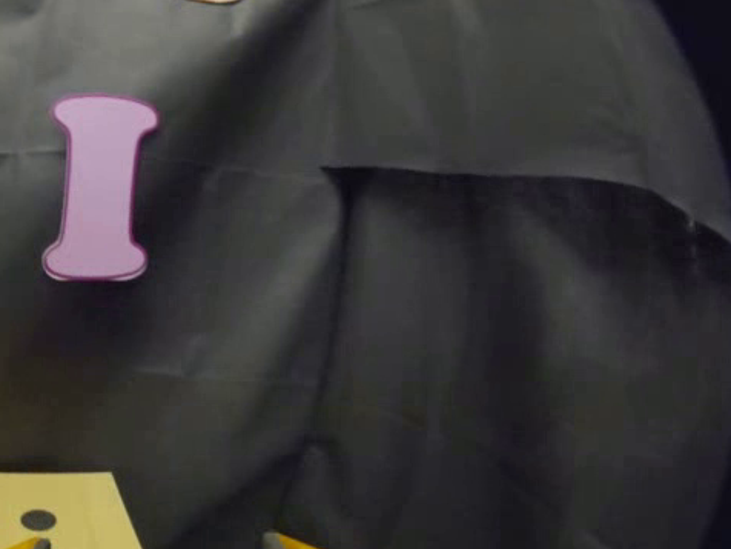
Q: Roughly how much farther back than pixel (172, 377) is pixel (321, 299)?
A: 6.2in
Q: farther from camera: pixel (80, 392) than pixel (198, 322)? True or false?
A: false
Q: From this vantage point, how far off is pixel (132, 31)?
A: 28.3in
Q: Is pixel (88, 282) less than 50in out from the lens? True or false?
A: true
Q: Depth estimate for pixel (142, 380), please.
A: 30.2in
